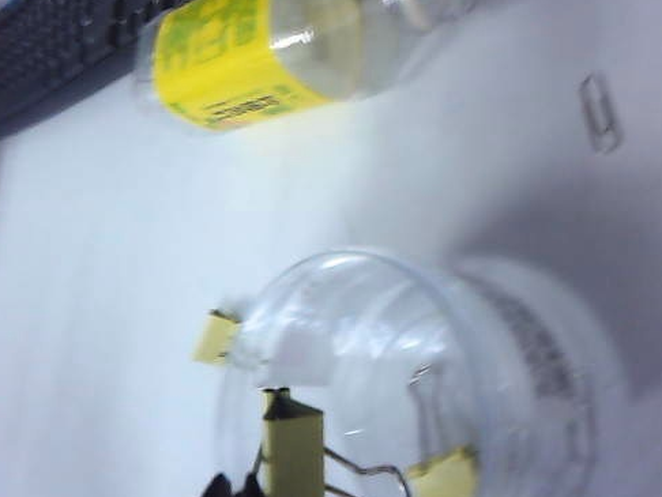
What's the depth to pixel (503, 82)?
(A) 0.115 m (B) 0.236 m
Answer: (B) 0.236 m
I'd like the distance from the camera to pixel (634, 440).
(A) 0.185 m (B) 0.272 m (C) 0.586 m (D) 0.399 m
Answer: (A) 0.185 m
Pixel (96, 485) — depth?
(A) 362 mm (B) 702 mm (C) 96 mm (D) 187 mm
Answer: (A) 362 mm
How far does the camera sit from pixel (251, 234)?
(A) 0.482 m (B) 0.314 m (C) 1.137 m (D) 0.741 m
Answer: (B) 0.314 m
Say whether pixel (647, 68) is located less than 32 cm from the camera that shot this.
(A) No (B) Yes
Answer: (B) Yes
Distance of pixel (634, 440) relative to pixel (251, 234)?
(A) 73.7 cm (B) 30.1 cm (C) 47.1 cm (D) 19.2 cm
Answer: (D) 19.2 cm
